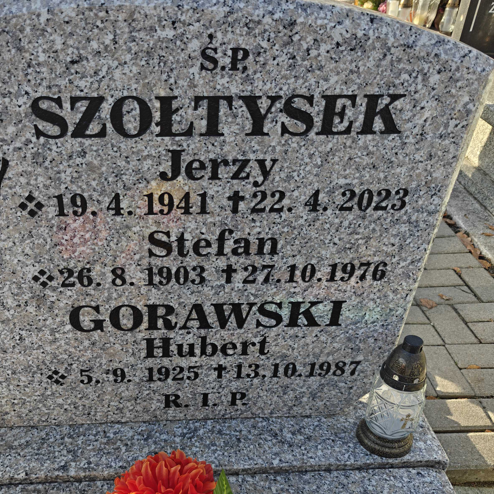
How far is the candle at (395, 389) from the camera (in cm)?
93.1
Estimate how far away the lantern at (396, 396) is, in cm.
93.1
